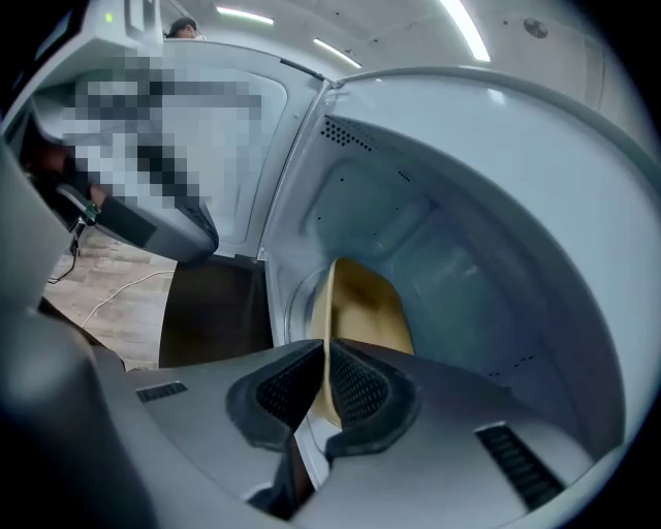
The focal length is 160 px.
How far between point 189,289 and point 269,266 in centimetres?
11.6

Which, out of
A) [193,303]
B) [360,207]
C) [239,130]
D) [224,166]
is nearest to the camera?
[239,130]

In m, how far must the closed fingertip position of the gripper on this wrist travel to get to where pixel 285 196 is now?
0.148

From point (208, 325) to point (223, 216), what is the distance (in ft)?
0.457

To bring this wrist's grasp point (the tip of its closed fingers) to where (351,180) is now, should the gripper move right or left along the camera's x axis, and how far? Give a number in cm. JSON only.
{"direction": "right", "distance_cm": 3.6}

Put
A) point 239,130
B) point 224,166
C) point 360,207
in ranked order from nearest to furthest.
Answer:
point 239,130, point 224,166, point 360,207

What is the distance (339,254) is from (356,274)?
0.100m

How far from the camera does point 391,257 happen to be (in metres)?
0.319

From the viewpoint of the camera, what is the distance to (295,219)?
20.0 centimetres

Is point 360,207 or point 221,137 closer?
point 221,137

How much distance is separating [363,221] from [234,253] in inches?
8.28

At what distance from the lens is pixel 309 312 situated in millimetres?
183

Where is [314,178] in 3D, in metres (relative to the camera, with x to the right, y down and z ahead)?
(-0.016, -0.093, 0.161)

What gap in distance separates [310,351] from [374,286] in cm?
12.0

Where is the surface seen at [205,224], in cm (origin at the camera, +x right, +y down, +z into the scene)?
(-8.9, -2.6, 9.3)

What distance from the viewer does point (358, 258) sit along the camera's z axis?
30.0 cm

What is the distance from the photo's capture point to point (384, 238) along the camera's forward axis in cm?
30.0

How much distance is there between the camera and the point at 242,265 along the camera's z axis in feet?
0.740

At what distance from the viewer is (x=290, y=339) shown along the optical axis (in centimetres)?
15.2

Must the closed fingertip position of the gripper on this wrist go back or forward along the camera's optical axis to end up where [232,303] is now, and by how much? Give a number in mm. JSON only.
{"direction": "forward", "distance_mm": 79}

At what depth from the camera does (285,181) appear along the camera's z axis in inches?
6.07

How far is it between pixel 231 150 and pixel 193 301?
18.5cm

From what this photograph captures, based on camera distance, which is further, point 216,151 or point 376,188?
point 376,188

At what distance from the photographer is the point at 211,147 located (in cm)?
11.6

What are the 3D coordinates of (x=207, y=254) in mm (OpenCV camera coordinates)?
(-87, -5, 95)

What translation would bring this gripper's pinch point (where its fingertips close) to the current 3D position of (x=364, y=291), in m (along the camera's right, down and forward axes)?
(0.050, -0.016, 0.078)

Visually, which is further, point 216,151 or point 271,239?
point 271,239
